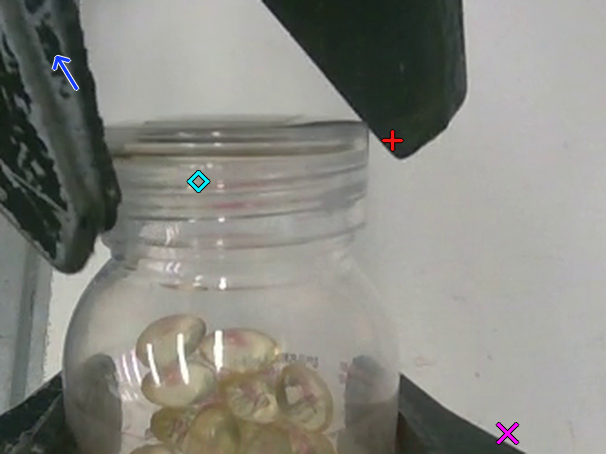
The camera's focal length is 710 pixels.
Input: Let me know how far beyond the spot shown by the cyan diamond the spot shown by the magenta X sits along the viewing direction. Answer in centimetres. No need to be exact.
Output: about 26cm
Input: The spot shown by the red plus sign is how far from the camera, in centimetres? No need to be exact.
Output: about 13cm
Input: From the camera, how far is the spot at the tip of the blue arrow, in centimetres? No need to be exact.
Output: about 7cm
